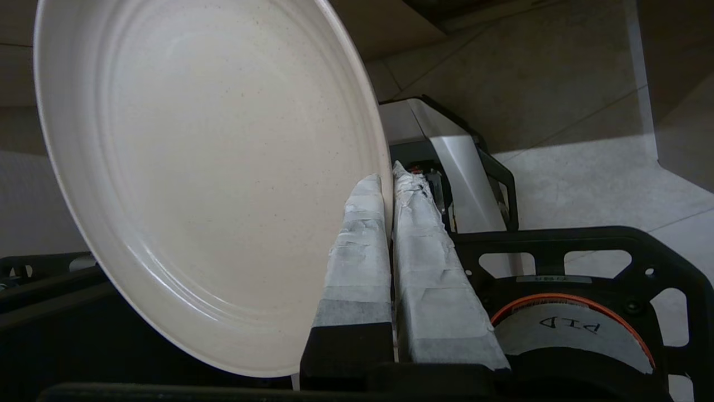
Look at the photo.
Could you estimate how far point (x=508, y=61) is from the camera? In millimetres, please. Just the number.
964
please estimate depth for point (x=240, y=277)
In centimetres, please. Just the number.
22.6
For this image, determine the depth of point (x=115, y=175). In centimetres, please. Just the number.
23.7
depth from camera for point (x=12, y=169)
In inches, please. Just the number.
30.5
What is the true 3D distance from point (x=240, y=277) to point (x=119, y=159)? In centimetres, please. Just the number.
11.4
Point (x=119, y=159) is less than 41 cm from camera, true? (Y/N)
Y.
